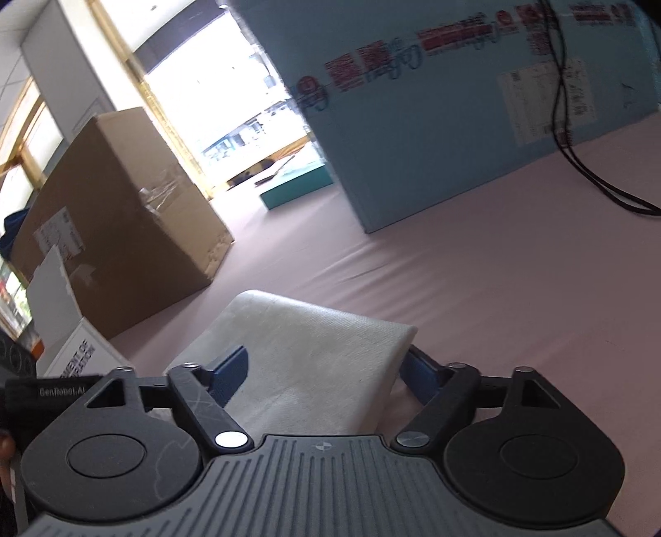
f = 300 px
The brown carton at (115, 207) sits 334 millimetres from the camera.
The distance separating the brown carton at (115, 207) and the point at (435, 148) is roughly 383 millimetres.
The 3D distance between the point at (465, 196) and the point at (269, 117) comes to 3357 millimetres.
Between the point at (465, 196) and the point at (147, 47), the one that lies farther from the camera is the point at (147, 47).
